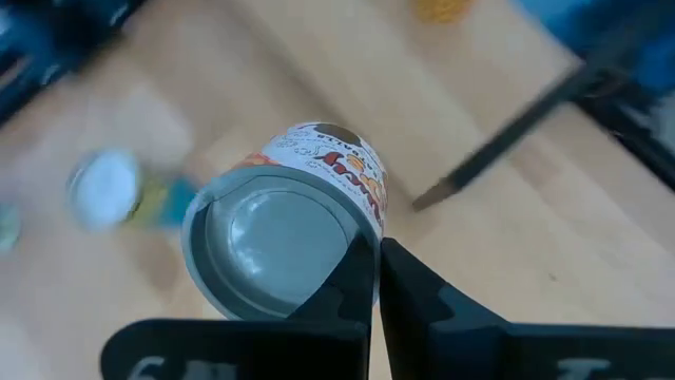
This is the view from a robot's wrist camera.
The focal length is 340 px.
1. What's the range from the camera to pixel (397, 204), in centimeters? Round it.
About 36 cm
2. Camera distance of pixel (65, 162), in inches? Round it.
About 16 in
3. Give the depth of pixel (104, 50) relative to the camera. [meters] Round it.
About 0.43 m
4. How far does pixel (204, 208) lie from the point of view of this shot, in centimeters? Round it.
About 11 cm
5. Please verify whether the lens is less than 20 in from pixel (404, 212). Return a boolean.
True
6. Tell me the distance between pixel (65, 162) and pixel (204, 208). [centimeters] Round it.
About 42 cm
